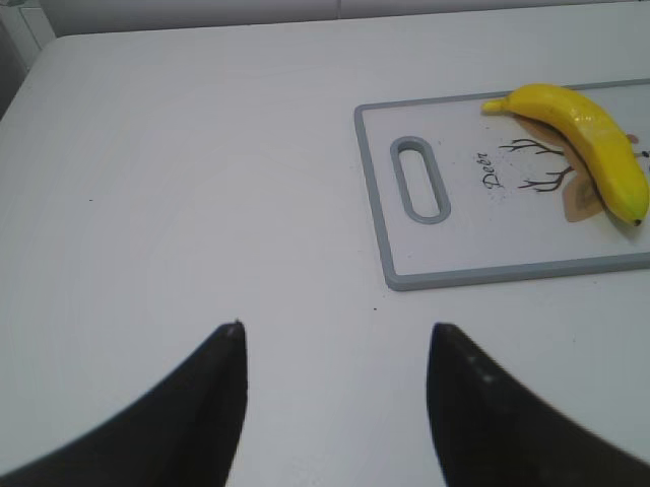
Quick one: is the banana at <567, 111> leftward of the tool tip? Yes or no? No
Give the lateral move that would center the gripper on the cutting board at <483, 198>. In metres, please. Right by 0.133 m
Let me know the depth of the cutting board at <483, 198>. In metres, please. 0.438 m
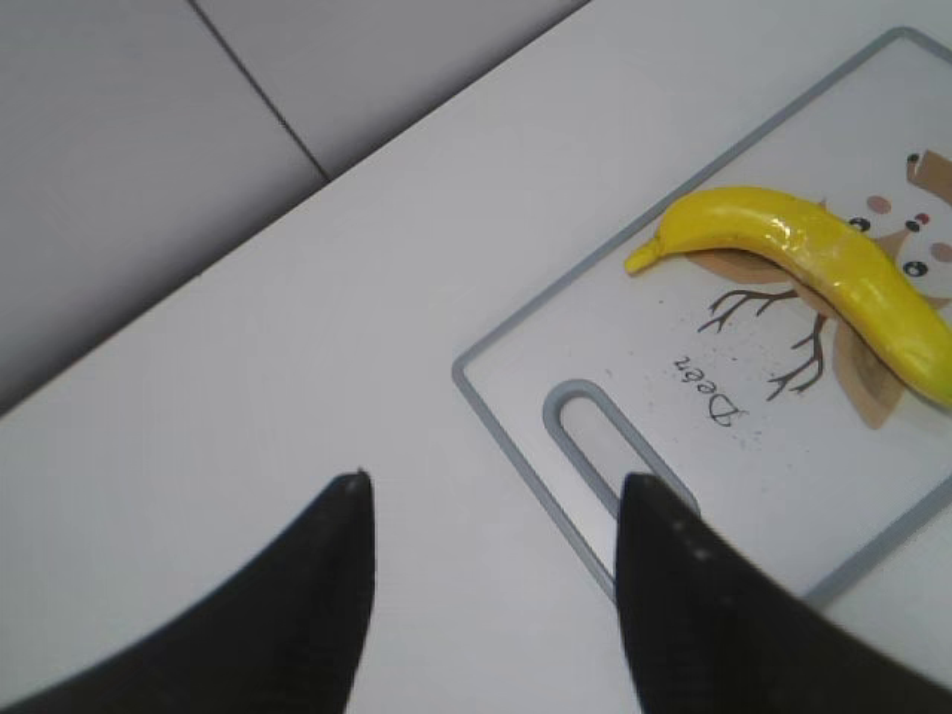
Quick one: is the banana at <771, 223> leftward of the tool tip? Yes or no? No
Let me know the depth of the banana at <771, 223>. In metres, please. 0.402 m
